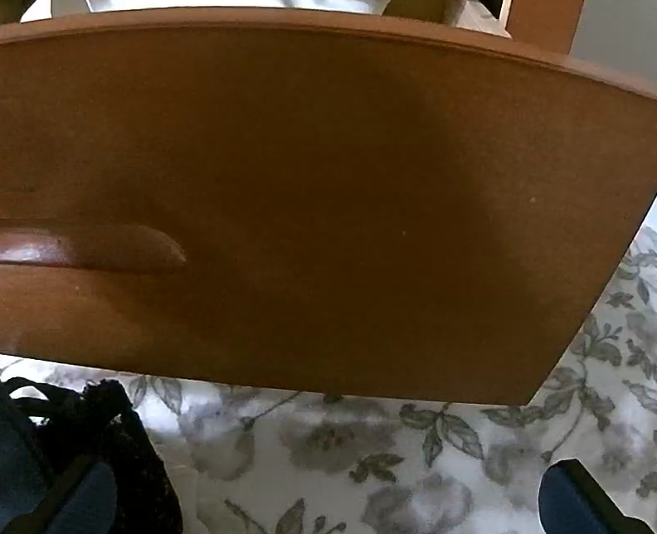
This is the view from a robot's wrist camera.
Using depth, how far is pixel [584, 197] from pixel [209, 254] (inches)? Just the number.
4.5
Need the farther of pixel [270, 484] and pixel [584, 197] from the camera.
pixel [270, 484]
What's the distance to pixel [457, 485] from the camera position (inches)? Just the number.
11.7
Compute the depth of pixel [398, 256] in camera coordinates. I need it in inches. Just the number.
6.0
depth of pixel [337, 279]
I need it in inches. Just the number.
6.3
